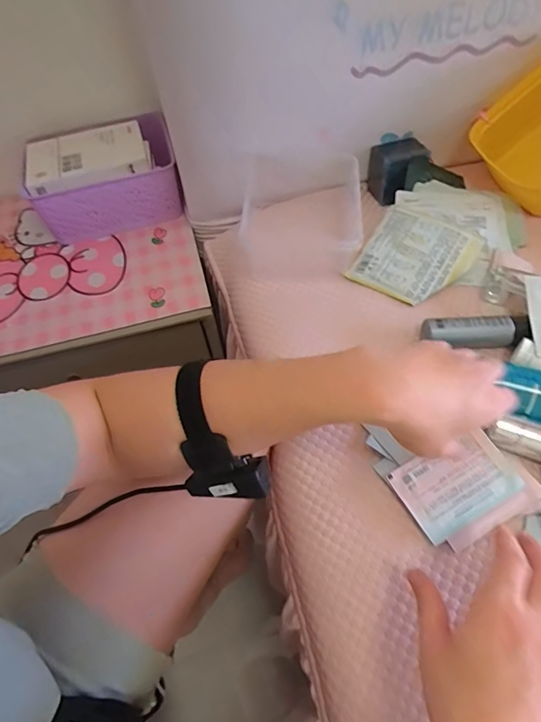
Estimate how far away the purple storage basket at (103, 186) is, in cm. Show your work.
Opposite edges: (26, 195), (174, 160)
Physical span ≈ 26.3 cm
Span in the image = √((174 - 26)² + (195 - 160)²) = 152 px
Focal length ≈ 440 px
Depth = focal length · physical span / span in the image = 440 · 26.3 / 152 = 76.1 cm
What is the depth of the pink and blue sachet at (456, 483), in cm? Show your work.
Opposite edges: (415, 521), (504, 456)
Physical span ≈ 11.1 cm
Span in the image = √((504 - 415)² + (521 - 456)²) = 110 px
Depth = focal length · physical span / span in the image = 440 · 11.1 / 110 = 44.4 cm
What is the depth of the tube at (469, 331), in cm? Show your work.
Opposite edges: (419, 335), (532, 332)
Physical span ≈ 13.7 cm
Span in the image = √((532 - 419)² + (335 - 332)²) = 113 px
Depth = focal length · physical span / span in the image = 440 · 13.7 / 113 = 53.3 cm
